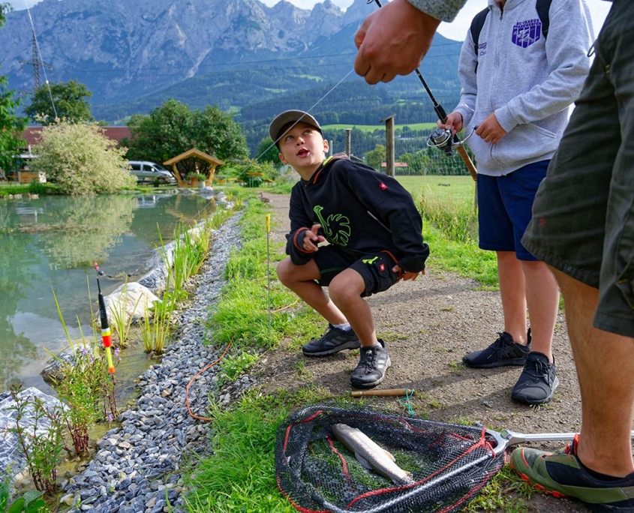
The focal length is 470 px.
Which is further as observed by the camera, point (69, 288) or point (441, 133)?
point (69, 288)

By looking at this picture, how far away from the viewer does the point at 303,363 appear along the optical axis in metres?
2.69

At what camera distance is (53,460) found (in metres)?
2.19

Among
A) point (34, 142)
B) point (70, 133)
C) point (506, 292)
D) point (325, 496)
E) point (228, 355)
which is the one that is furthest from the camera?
point (34, 142)

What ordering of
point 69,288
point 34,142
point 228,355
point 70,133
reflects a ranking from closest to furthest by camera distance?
point 228,355
point 69,288
point 70,133
point 34,142

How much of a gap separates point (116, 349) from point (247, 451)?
8.13ft

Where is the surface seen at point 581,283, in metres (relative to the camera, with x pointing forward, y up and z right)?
(1.16, -0.07, 0.65)

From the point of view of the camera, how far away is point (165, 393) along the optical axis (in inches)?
121

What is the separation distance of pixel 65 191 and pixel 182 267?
77.8 feet

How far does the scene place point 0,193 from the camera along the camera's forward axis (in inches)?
890

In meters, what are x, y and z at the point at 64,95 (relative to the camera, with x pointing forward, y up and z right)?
(53.81, 18.37, -28.86)

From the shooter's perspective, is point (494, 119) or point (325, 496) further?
point (494, 119)

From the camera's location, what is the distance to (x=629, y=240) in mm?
831

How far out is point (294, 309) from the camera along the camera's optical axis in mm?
3752

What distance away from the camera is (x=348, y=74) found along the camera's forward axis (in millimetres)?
2508

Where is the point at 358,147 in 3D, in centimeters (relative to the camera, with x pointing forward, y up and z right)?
(5016, 1161, 439)

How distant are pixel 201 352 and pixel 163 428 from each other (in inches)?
38.0

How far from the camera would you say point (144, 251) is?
361 inches

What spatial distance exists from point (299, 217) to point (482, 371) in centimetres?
133

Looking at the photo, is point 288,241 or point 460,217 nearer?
point 288,241

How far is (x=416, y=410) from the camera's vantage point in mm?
2080

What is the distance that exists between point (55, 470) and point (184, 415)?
2.18ft

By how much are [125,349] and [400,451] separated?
3.03 meters
